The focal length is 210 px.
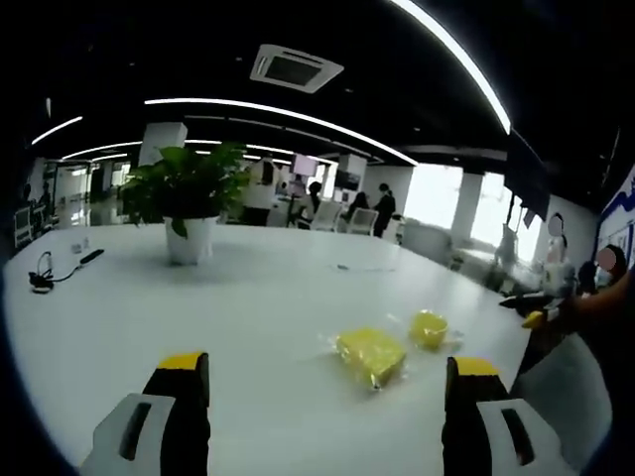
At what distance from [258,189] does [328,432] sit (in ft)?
8.841

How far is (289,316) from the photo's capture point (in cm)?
37.3

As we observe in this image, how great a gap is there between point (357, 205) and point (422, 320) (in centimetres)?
331.6

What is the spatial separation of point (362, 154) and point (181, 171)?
632.6cm

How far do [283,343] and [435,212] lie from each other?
5577 mm

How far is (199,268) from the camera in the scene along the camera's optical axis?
0.469 m

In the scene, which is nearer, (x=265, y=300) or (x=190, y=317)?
(x=190, y=317)

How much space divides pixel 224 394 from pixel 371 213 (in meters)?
3.390

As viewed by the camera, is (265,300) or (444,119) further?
(444,119)

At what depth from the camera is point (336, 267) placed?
2.258 feet

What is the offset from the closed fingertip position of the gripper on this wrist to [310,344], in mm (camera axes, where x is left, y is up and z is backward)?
(26, -83, -186)

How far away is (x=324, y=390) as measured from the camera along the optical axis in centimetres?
22.8

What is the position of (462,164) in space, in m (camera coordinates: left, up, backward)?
(-3.402, 2.407, -4.131)

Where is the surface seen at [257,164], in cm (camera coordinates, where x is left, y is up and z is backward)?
(91.7, 122.9, -241.6)

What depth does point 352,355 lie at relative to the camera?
252 millimetres

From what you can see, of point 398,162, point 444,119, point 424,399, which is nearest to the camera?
point 424,399

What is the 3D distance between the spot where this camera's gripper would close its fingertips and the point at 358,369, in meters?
0.162

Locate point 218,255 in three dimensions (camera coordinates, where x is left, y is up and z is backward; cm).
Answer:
(33.2, 1.2, -57.8)

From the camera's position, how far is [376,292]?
56.0cm

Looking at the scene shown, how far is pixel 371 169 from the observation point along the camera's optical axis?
6382 millimetres

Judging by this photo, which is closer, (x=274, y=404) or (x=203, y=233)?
(x=274, y=404)

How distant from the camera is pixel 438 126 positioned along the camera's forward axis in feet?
9.774

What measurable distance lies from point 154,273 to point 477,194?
555.0 centimetres

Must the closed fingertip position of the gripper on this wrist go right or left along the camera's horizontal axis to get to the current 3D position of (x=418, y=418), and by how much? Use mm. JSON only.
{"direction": "right", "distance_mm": 115}

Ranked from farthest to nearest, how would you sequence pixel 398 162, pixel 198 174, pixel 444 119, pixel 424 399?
pixel 398 162, pixel 444 119, pixel 198 174, pixel 424 399

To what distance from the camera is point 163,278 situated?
37.2 centimetres

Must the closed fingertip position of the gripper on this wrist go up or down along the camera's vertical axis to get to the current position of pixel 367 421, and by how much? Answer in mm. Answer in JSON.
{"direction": "down", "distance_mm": 137}
